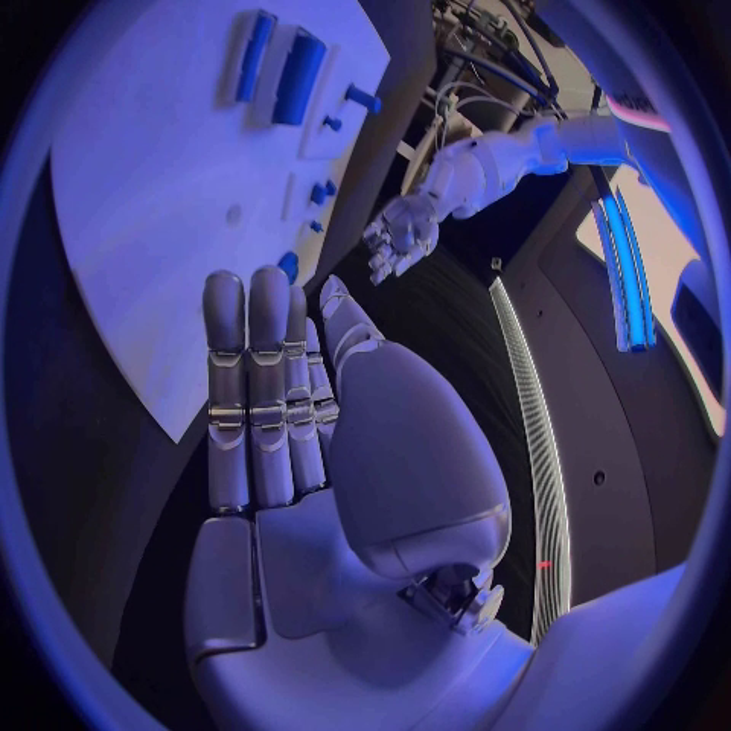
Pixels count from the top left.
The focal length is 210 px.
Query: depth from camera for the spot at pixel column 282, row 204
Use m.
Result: Approximately 0.209 m.
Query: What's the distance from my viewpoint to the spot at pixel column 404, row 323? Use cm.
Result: Approximately 133.2 cm.
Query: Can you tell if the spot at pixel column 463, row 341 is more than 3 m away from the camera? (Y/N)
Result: N.
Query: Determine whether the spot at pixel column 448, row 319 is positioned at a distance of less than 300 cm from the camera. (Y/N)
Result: Y.
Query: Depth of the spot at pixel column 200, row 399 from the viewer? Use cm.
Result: Approximately 23.0 cm.
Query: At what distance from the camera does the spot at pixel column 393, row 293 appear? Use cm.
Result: Approximately 143.1 cm.
